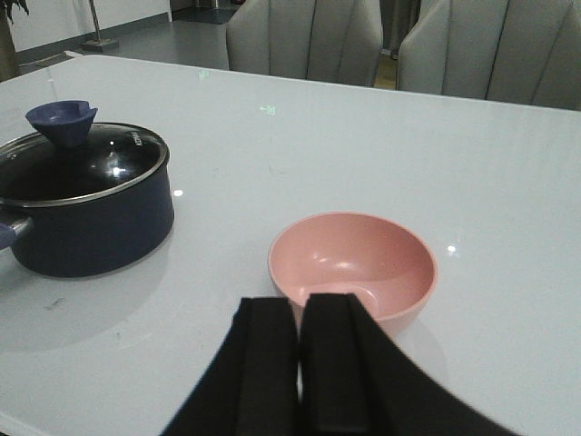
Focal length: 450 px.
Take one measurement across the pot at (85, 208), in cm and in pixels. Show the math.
Real span: about 13.1 cm
Edge pixels: (86, 138), (86, 275)
Span in pixels = 275 - 138 = 137 px
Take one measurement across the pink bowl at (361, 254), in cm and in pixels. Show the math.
Real span: about 13.2 cm
Edge pixels: (269, 252), (433, 285)
Span in pixels = sqrt((433 - 269)^2 + (285 - 252)^2) = 167 px
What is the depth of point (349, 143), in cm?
67.4
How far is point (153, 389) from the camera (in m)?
0.327
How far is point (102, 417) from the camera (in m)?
0.309
